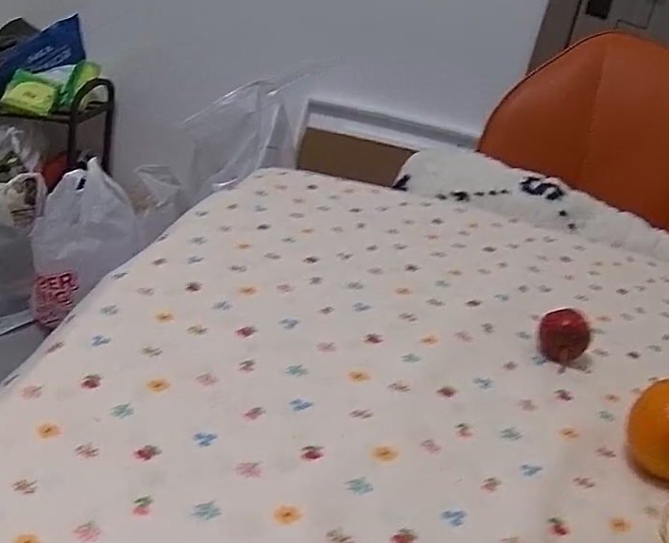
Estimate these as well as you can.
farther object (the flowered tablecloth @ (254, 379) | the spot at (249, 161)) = The spot at (249, 161)
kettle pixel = Not found
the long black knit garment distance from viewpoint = No long black knit garment in this image
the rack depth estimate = 61.9in
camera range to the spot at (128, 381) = 10.2in
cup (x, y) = No cup in view
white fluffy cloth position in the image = (574, 210)
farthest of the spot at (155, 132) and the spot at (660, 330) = The spot at (155, 132)
